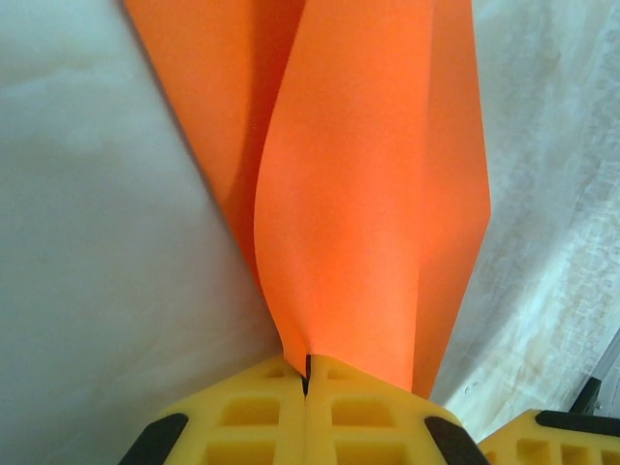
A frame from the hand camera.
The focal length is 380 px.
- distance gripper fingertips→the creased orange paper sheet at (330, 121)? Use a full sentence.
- The gap from the gripper tips to the creased orange paper sheet is around 6 cm.
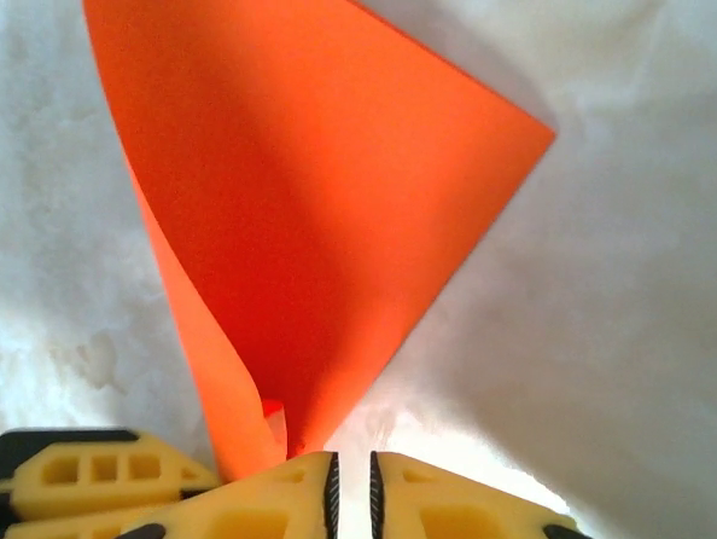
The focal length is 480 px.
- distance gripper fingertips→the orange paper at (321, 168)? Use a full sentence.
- The gap from the gripper tips to the orange paper is around 7 cm.
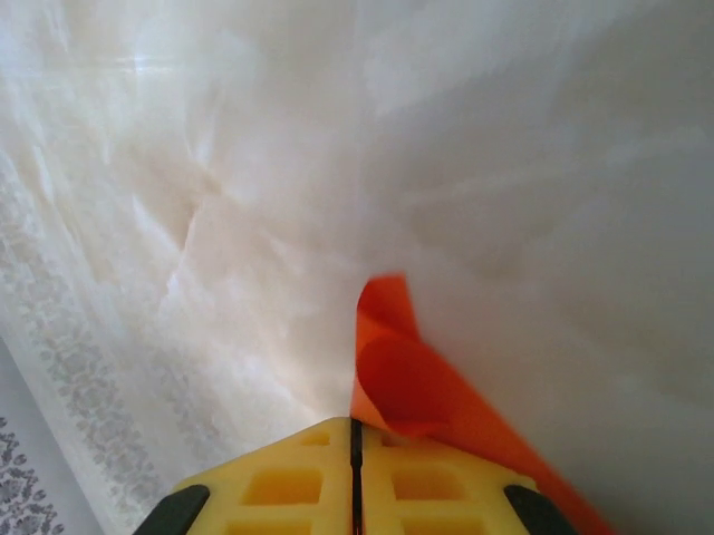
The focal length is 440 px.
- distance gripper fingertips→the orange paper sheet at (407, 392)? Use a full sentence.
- The gap from the gripper tips to the orange paper sheet is around 2 cm.
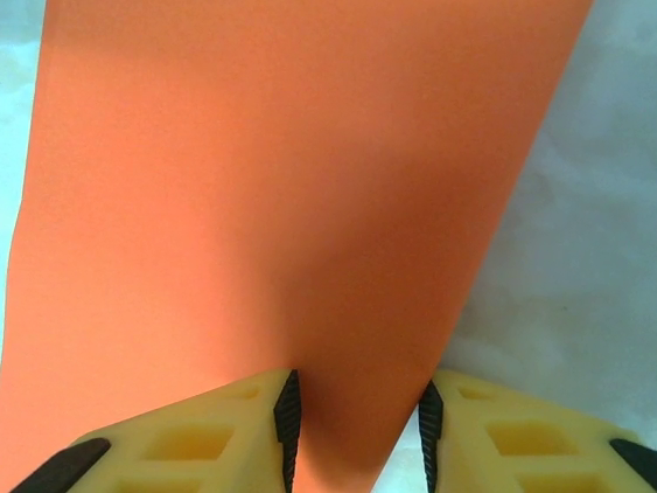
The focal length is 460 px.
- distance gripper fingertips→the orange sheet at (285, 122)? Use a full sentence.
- The gap from the gripper tips to the orange sheet is around 6 cm.
